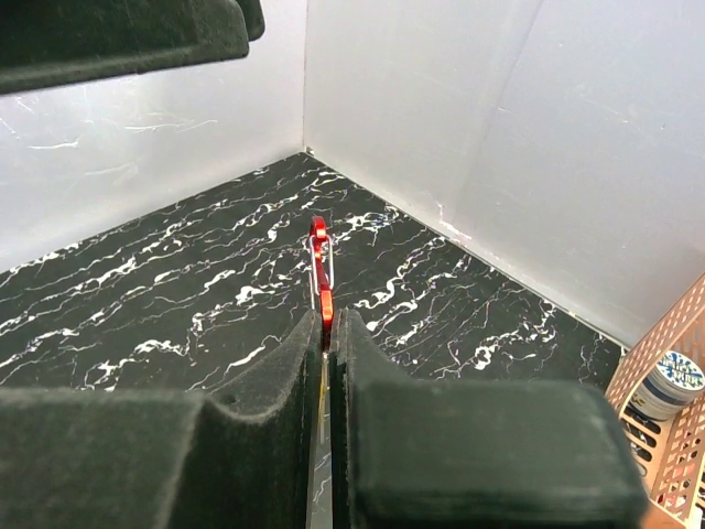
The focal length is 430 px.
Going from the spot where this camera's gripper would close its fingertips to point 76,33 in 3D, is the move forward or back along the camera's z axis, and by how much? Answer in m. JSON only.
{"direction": "back", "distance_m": 0.045}

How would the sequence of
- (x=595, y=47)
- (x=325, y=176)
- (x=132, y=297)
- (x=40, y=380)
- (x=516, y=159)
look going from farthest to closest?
(x=325, y=176) > (x=516, y=159) > (x=132, y=297) > (x=595, y=47) > (x=40, y=380)

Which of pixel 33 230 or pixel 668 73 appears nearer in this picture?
pixel 668 73

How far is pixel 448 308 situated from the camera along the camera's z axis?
0.66 metres

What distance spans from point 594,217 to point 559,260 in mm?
90

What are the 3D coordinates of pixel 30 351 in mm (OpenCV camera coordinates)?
(-397, 101, 527)

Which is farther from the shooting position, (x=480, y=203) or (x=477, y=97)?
(x=480, y=203)

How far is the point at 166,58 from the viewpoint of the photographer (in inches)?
4.43

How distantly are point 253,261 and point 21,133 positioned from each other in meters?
0.35

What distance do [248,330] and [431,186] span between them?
422 millimetres

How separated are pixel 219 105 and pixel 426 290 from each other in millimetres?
488

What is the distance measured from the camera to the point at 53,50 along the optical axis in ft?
0.34

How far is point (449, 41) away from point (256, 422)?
0.73 m

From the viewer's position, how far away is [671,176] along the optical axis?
1.786ft

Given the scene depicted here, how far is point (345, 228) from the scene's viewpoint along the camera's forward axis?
0.77 m

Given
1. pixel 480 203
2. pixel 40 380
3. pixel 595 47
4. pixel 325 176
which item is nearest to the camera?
pixel 40 380

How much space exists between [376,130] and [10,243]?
24.40 inches

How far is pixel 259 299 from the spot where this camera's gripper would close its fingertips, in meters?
0.50

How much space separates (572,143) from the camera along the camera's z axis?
0.60 metres

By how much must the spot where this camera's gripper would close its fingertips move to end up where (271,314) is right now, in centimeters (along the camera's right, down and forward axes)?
(-10.7, 4.8, 46.1)

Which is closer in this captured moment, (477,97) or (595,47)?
(595,47)

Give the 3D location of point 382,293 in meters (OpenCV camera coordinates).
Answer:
(0.045, 0.038, 0.666)

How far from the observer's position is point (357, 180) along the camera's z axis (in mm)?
885

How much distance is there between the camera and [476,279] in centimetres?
71.4

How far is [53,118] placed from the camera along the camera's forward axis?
584mm

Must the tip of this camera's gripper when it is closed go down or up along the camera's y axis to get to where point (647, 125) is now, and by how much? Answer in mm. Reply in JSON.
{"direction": "up", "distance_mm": 197}

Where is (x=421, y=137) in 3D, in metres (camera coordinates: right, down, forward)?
(0.120, -0.232, 0.764)
